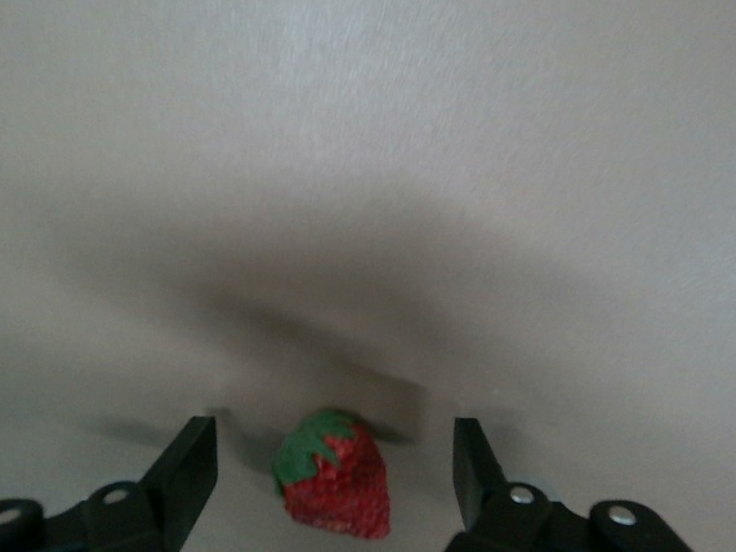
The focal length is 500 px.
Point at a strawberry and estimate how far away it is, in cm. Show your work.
Pixel: (329, 467)
Endpoints: (275, 474), (386, 474)
Span in pixels = 386 - 275 = 111 px
True span ≈ 3.3 cm
Depth = focal length · true span / span in pixels = 500 · 3.3 / 111 = 14.9 cm
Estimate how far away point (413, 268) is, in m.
0.151
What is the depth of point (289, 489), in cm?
14.2
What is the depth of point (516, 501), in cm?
10.7
